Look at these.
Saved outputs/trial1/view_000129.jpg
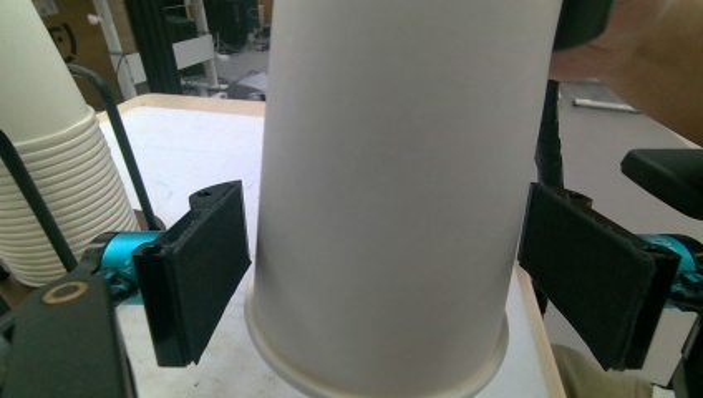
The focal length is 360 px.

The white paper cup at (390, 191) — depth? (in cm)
Around 7 cm.
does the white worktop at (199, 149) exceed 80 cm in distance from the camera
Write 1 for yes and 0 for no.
0
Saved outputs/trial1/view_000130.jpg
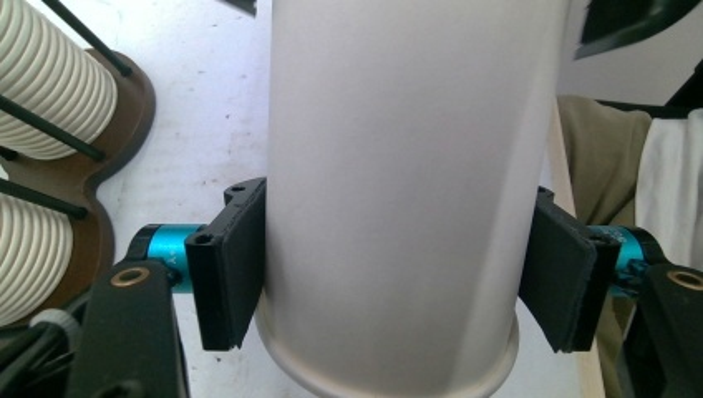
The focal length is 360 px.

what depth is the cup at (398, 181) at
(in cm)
Around 7 cm.
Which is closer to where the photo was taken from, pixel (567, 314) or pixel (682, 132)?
Pixel (567, 314).
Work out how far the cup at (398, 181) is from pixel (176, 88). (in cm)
Around 24 cm.
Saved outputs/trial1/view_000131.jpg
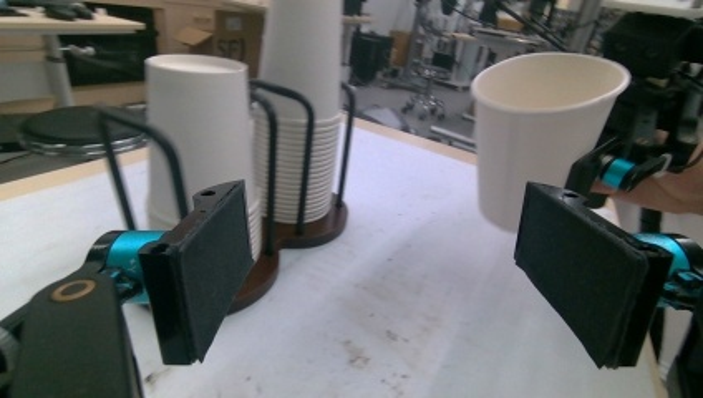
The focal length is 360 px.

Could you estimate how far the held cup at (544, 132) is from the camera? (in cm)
Around 18 cm.
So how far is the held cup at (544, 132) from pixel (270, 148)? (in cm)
Around 16 cm.
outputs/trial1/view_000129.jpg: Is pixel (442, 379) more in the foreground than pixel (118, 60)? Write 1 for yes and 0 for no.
1
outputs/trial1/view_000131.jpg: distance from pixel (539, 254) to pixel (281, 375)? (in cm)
Around 17 cm.
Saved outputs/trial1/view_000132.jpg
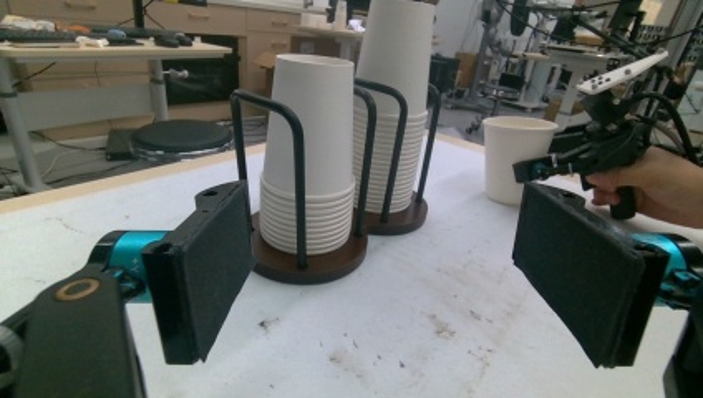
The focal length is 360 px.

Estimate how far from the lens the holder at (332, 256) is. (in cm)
Around 28 cm.
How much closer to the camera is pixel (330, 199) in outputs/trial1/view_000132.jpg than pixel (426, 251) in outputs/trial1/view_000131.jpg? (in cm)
7 cm.
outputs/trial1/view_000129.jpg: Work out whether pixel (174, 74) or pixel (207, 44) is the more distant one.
Pixel (207, 44).
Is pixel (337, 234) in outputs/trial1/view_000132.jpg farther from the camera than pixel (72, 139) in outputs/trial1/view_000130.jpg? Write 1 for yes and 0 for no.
1
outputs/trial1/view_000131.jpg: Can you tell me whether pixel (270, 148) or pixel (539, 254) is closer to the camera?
Pixel (539, 254).
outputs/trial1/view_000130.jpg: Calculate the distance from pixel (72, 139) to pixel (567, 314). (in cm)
Around 25 cm.
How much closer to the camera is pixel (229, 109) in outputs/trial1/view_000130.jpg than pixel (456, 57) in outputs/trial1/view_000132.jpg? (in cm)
369 cm.
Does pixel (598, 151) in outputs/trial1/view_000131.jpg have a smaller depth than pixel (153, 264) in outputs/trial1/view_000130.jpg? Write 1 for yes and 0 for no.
0
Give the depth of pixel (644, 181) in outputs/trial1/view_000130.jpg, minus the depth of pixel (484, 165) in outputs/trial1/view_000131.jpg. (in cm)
6 cm.
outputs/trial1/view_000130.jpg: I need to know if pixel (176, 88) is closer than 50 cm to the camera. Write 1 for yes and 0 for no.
1
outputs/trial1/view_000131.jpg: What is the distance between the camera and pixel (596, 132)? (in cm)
Around 19 cm.
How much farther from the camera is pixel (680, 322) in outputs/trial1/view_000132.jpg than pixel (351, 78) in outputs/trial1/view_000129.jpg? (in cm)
21 cm.
